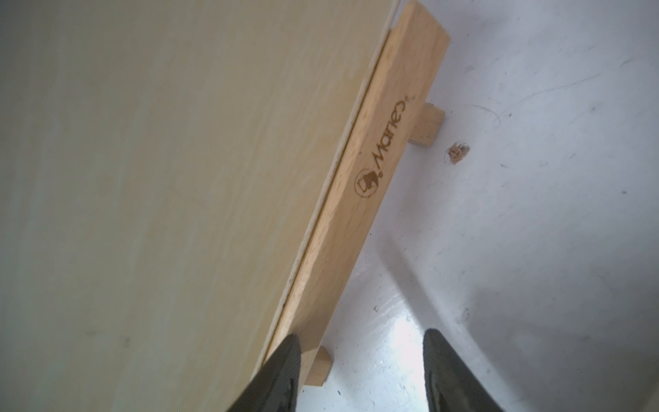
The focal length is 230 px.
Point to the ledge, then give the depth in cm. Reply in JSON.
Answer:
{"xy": [357, 200], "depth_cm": 8.9}

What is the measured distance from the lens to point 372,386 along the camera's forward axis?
128 mm

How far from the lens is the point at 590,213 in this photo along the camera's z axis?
8.9 cm

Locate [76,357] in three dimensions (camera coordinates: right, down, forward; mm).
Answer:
(-89, 45, 78)

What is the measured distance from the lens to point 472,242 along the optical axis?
11.0cm

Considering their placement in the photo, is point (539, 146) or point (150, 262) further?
point (539, 146)

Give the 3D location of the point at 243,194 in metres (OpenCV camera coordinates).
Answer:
(-0.034, -0.006, 0.081)

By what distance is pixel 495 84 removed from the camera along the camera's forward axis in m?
0.114

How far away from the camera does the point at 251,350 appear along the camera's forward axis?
10.0cm

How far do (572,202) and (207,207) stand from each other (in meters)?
0.139

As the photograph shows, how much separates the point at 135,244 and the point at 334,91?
0.081 meters

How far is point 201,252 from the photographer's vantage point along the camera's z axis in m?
0.082

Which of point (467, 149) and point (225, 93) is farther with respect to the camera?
point (467, 149)

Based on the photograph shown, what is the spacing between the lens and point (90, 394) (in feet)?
0.271

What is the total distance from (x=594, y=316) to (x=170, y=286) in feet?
0.505

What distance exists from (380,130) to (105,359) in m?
0.124

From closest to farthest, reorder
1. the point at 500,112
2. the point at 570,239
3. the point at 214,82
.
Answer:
1. the point at 214,82
2. the point at 570,239
3. the point at 500,112

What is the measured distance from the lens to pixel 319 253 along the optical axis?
0.289ft
